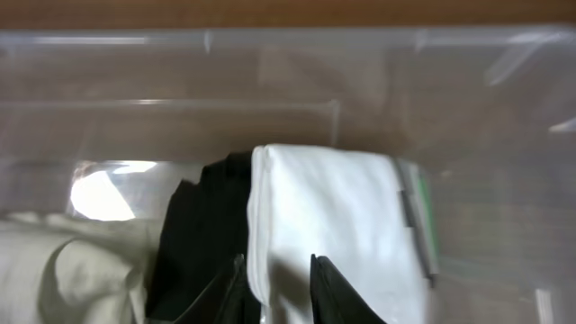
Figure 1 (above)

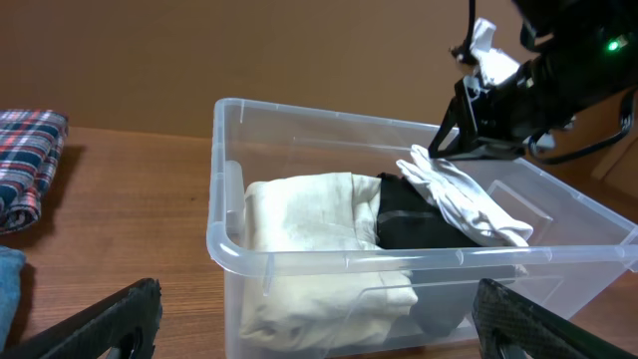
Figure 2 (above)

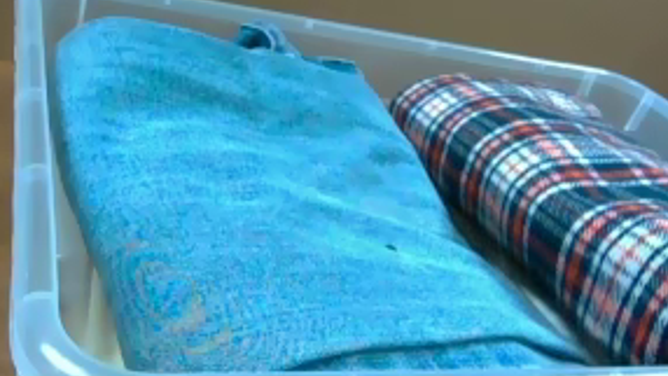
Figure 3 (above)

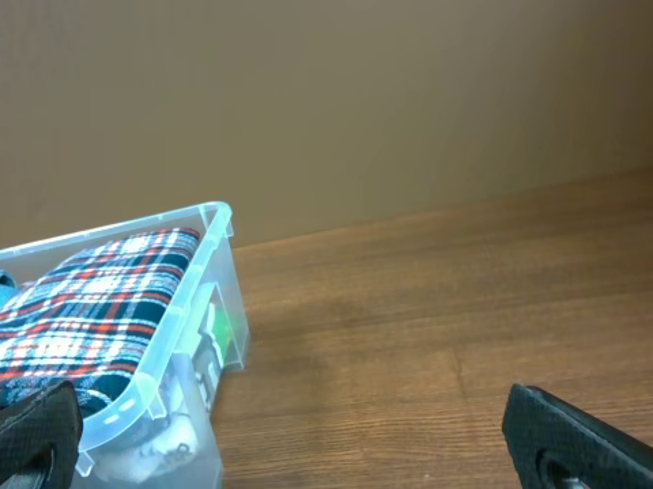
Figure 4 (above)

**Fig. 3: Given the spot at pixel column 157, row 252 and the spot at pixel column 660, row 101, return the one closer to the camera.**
the spot at pixel column 157, row 252

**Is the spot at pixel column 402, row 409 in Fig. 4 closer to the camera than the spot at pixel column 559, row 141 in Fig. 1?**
no

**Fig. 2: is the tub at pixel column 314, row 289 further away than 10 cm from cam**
yes

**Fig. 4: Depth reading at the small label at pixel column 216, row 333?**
33.9 cm

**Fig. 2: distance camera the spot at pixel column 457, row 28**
58.5 cm

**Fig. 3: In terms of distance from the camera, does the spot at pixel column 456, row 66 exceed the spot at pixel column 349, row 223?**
yes

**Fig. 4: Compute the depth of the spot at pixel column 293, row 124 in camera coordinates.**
56.6 cm

